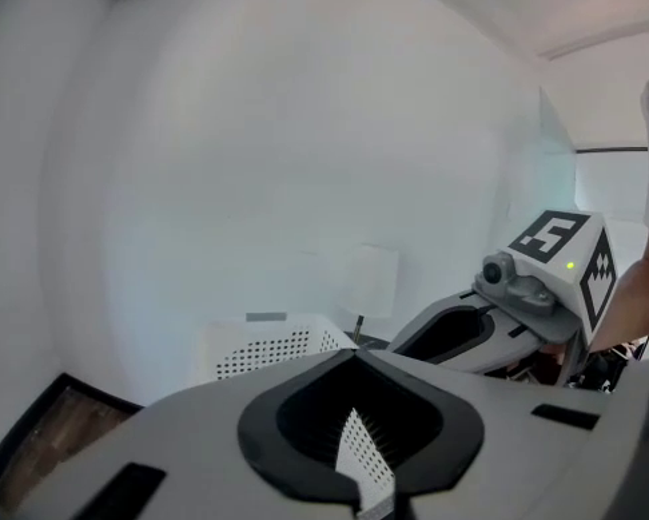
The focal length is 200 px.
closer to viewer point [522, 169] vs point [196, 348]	point [196, 348]
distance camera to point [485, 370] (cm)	9.2
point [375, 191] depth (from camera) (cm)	68.8
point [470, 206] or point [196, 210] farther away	point [470, 206]
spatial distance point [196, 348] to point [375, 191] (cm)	67.8
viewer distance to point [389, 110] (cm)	62.3
